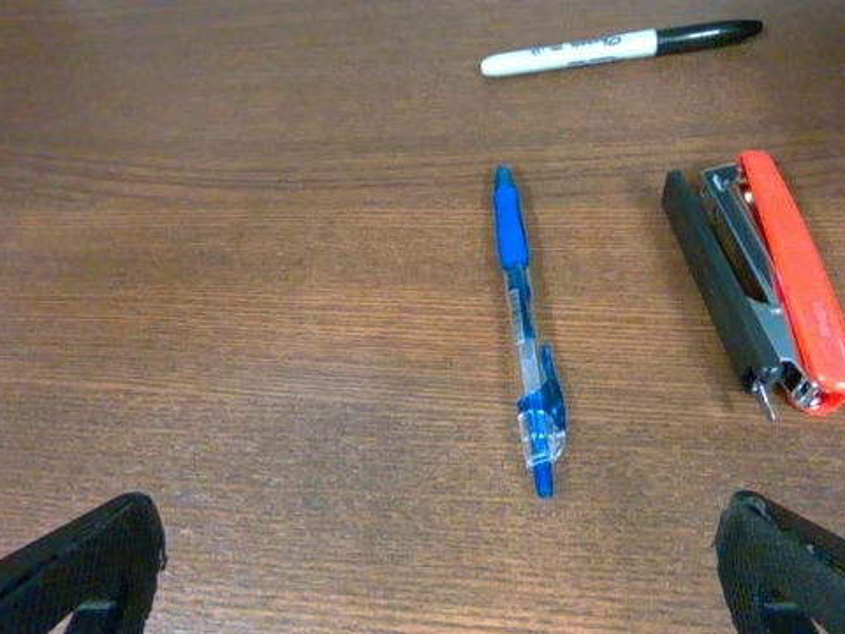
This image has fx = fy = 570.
Question: If you cut the photo in half but wanted to keep the stapler located at <752, 256>, which half would you keep, left or right?
Answer: right

Question: Scanning the image right to left, which of the blue pen located at <541, 412> or the stapler located at <752, 256> would the arm reach last?
Answer: the blue pen

Question: If the wrist camera were remounted upside down, on which side of the marker located at <650, 43> would the gripper show up in its photos, right or left?
Answer: right

Question: If the marker located at <650, 43> were pushed a little toward the right edge of the frame, would it get farther from the centre?
Answer: yes

